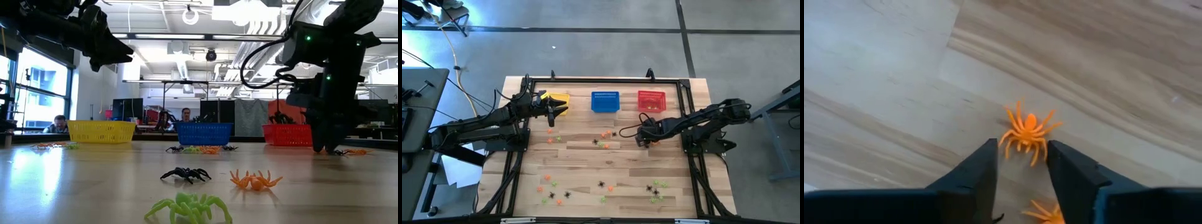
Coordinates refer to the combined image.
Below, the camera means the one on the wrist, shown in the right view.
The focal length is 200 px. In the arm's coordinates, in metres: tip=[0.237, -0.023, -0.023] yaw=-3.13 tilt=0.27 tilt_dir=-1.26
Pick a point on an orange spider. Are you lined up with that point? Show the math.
Orange spider: pixel (1026, 132)
Spot straight below the gripper: (1026, 147)
Gap right in the image ≈ 0.000 m
Gap up in the image ≈ 0.009 m
Image right, in the arm's axes = (cos(yaw), sin(yaw)) = (cos(-3.13), sin(-3.13)) = (-1.000, -0.012)
Image up, in the arm's axes = (-sin(yaw), cos(yaw)) = (0.012, -1.000)
Move = gap right · image right + gap up · image up = 0.000 · (-1.000, -0.012) + 0.009 · (0.012, -1.000) = (0.000, -0.009) m
Target = tip + move = (0.237, -0.023) + (0.000, -0.009) = (0.237, -0.032) m
Length of the move = √(0.000² + (-0.009)²) = 0.009 m
Lined up (within 0.02 m)? 0.009 < 0.02, so yes
